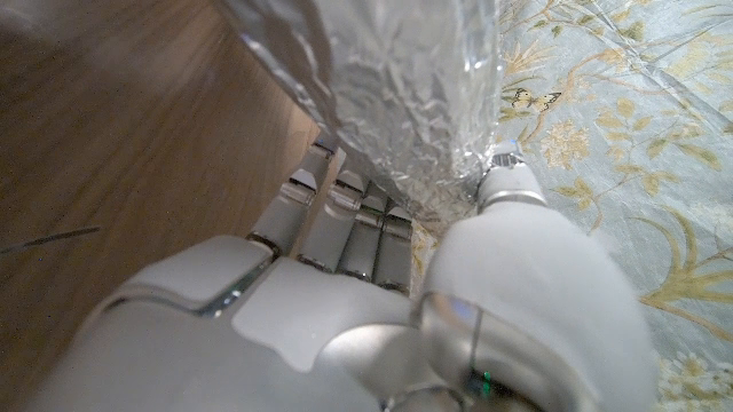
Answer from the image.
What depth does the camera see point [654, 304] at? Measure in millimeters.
323
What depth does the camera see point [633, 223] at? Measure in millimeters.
361
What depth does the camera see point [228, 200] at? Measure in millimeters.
188
